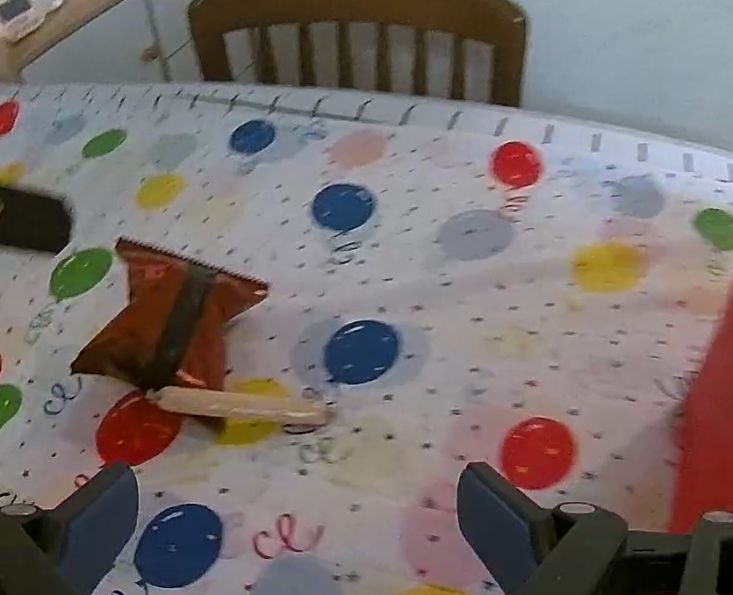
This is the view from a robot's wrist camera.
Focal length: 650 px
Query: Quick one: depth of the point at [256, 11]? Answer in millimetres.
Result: 790 mm
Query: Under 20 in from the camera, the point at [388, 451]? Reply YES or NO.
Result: YES
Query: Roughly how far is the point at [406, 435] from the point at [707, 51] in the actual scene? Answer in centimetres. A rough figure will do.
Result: 100 cm
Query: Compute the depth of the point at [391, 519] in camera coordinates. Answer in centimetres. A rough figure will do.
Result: 27 cm
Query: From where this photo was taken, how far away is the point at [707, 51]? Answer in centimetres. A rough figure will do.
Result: 96 cm
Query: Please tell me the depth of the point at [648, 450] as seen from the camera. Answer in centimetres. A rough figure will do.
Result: 28 cm
